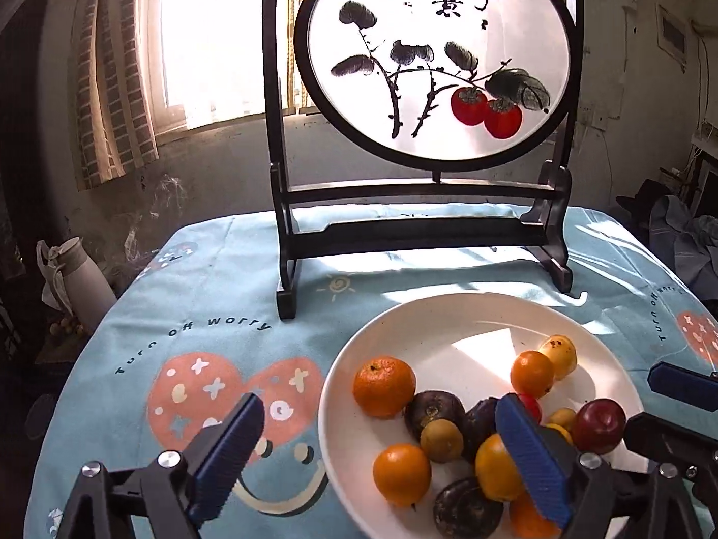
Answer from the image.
Relative to the mandarin at [384, 386], the white plate at [459, 321] is, in the camera's directions, 73 mm to the right, 40 mm up and 84 mm forward.
Moving the dark red plum over to the mandarin requires a horizontal shift in the frame to the left.
To place the dark red plum at the round painted screen, the robot would have to move it horizontally to the left in the image.
the dark red plum is the destination; in depth from the camera, the round painted screen goes closer
